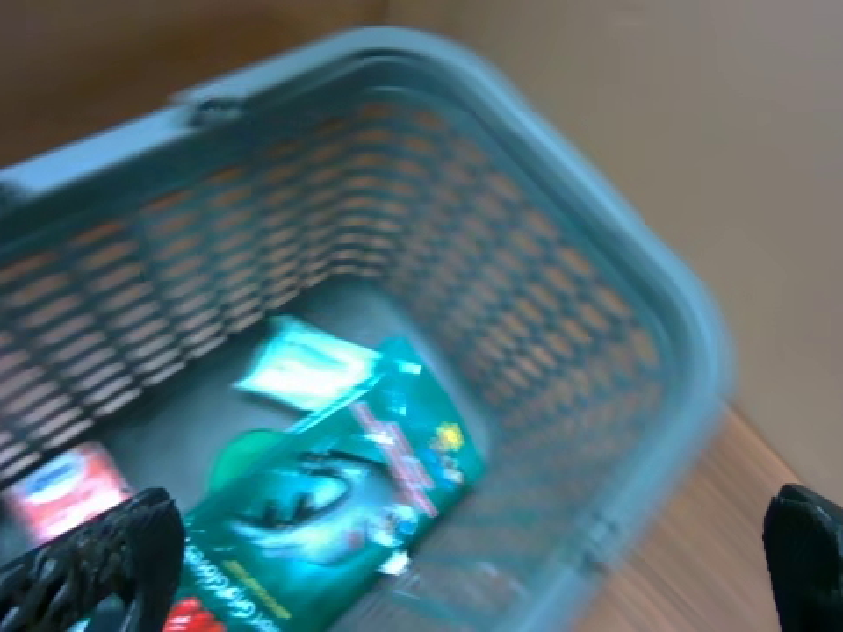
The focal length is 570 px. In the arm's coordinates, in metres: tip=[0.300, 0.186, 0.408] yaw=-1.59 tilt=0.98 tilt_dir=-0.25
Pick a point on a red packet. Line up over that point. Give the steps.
Red packet: at (76, 488)
Where the gripper would land: (311, 588)
Gap right in the image ~ -0.162 m
Gap up in the image ~ 0.058 m
Image right, in the arm's axes = (cos(yaw), sin(yaw)) = (cos(-1.59), sin(-1.59)) = (-0.019, -1.000)
Image up, in the arm's axes = (-sin(yaw), cos(yaw)) = (1.000, -0.019)
Move = gap right * image right + gap up * image up = -0.162 * (-0.019, -1.000) + 0.058 * (1.000, -0.019) = (0.061, 0.161) m
Target = tip + move = (0.300, 0.186) + (0.061, 0.161) = (0.361, 0.347) m
Length of the move = sqrt(0.061**2 + 0.161**2) = 0.172 m
Lined up already (within 0.02 m)? 0.172 >= 0.02, so no
